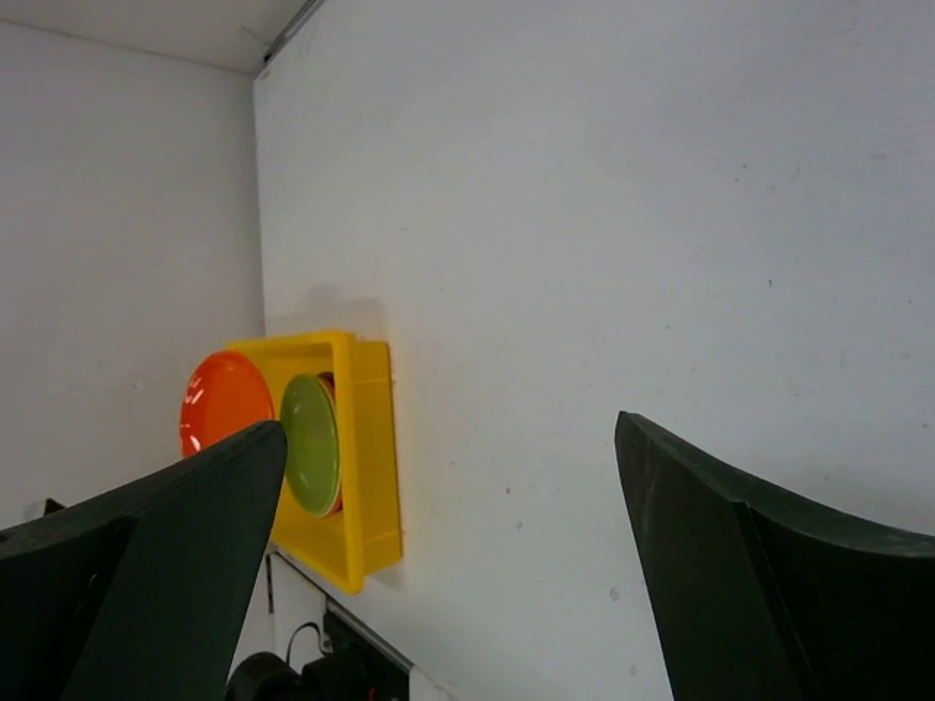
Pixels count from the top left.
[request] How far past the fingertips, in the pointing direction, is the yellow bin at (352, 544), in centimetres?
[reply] 12.1 cm
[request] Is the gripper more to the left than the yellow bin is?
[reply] no
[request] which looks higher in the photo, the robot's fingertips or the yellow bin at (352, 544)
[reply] the robot's fingertips
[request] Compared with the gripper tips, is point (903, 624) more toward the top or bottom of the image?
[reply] bottom
